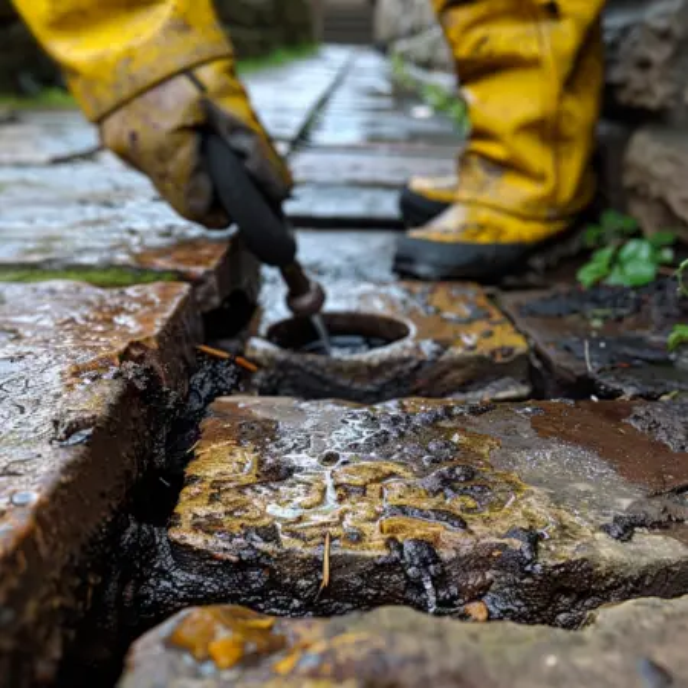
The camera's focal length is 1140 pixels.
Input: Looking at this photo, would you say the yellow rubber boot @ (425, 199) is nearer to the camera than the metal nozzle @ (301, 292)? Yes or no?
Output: no
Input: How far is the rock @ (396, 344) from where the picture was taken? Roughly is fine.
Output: Approximately 820 mm.
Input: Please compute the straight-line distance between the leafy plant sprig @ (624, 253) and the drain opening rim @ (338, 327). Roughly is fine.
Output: My estimate is 250 mm.
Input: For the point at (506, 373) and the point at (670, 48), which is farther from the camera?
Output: It would be the point at (670, 48).
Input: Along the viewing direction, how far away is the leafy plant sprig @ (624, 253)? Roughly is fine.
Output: It's about 946 mm away.
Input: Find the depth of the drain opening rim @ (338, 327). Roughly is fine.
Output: Around 905 mm.
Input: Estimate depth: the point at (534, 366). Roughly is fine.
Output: 825 mm, roughly.
